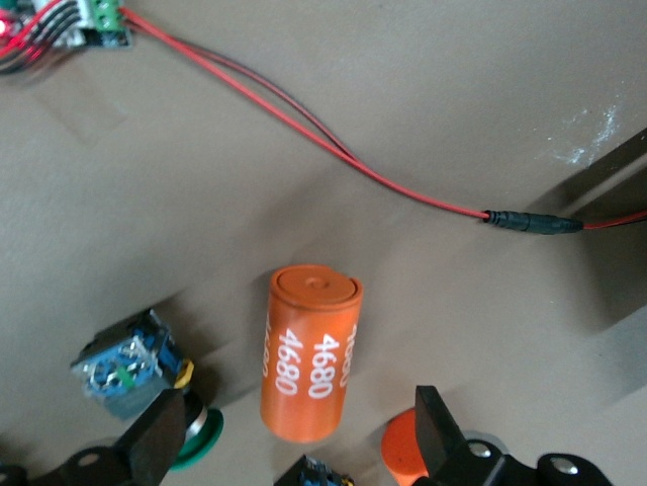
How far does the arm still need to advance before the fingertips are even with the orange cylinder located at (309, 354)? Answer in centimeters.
1.3 centimeters

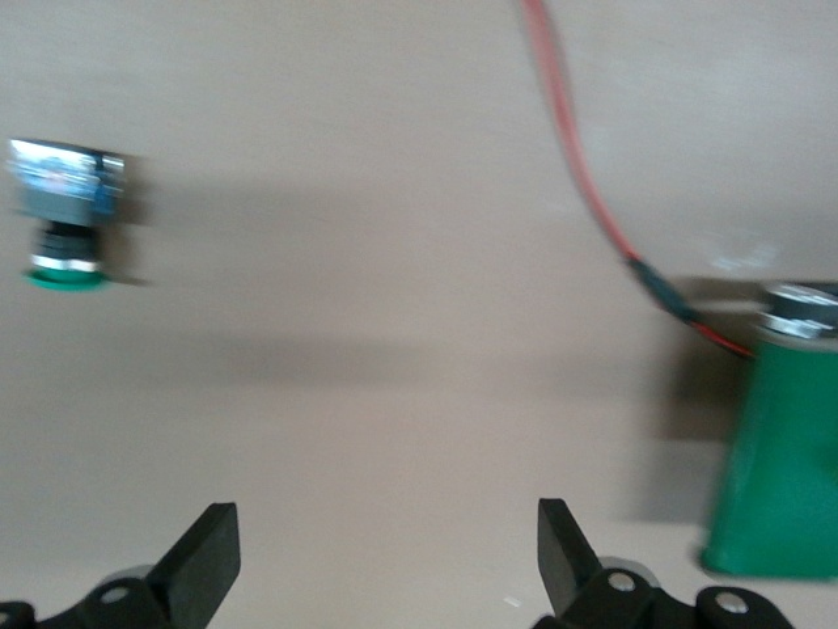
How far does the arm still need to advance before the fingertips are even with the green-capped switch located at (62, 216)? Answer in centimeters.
11.4 centimeters

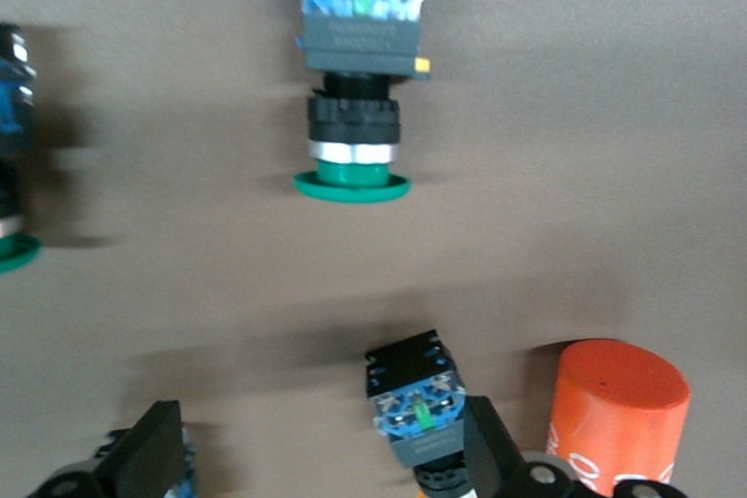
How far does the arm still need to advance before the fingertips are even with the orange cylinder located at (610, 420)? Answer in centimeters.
0.9 centimeters

